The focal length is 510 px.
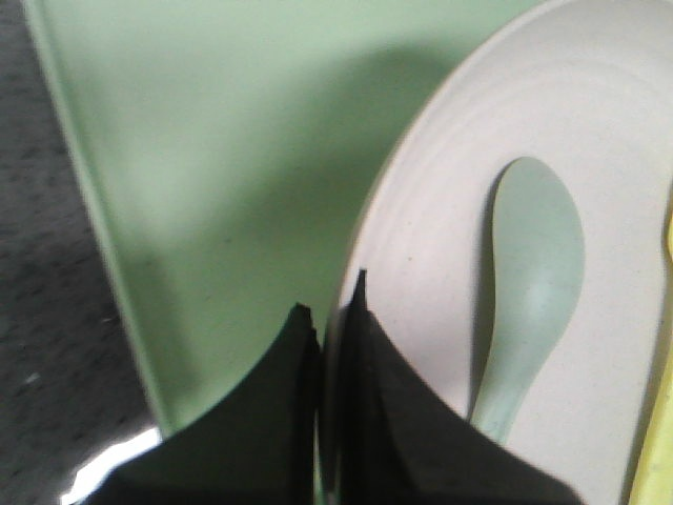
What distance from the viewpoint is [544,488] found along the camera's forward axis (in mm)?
61

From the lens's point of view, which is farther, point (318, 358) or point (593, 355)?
point (593, 355)

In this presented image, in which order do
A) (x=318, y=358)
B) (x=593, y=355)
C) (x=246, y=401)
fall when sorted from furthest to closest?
(x=593, y=355)
(x=318, y=358)
(x=246, y=401)

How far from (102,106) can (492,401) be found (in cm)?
17.5

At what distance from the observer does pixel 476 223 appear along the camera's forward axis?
0.17 m

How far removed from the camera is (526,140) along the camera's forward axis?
0.17 meters

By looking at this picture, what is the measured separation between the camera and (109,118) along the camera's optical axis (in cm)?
19.2

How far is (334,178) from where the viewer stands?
0.23 m

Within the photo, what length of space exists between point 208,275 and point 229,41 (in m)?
0.10

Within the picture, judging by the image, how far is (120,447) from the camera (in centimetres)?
17.9

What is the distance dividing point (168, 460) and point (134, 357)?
137mm

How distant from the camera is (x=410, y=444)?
0.220ft

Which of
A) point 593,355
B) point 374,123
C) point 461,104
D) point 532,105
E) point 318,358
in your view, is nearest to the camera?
point 318,358

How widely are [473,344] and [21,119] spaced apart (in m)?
0.17

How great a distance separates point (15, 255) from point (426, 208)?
0.450 feet

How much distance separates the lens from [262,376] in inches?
3.49

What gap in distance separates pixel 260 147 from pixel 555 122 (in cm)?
11.4

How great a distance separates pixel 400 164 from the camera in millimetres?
127

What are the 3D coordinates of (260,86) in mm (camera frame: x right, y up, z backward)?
(-33, 61, -221)

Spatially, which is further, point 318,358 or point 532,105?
point 532,105

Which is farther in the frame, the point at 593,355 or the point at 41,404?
the point at 593,355

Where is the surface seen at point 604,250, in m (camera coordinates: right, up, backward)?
(0.103, -0.008, -0.201)

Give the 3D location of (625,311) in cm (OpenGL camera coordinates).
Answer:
(11.5, -3.3, -20.8)
